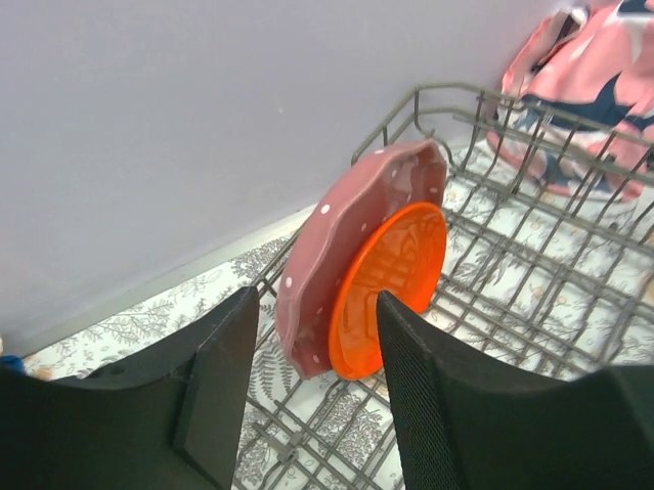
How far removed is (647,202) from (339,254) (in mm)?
355

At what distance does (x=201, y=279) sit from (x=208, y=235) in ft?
0.162

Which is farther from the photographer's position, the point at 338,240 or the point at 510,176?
the point at 510,176

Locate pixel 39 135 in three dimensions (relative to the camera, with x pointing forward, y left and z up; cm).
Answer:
(28.1, 20.6, 7.8)

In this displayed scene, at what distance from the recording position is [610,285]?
36.2 centimetres

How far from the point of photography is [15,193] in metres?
0.306

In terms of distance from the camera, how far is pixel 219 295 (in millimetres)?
423

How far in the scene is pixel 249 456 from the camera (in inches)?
13.33

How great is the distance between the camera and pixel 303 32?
0.310 m

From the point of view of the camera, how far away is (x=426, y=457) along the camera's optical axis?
0.079m

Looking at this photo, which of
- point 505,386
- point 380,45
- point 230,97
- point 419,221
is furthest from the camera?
point 380,45

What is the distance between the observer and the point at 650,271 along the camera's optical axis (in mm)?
369

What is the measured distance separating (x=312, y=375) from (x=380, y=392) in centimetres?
8.4

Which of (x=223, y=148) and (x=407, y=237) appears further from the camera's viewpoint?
(x=223, y=148)

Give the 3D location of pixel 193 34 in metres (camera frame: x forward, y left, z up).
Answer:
(0.275, 0.092, 0.146)

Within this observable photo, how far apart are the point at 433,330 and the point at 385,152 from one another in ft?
0.528

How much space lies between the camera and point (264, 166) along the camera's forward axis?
1.329 feet

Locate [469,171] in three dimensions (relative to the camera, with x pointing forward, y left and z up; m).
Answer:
(0.444, -0.156, 0.081)

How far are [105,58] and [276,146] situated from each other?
16.5cm

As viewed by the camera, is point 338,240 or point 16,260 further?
point 16,260

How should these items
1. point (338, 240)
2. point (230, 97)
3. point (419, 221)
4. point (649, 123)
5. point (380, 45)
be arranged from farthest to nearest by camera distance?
1. point (649, 123)
2. point (380, 45)
3. point (230, 97)
4. point (419, 221)
5. point (338, 240)

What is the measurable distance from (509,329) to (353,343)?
0.150 m

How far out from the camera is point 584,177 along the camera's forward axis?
0.391m
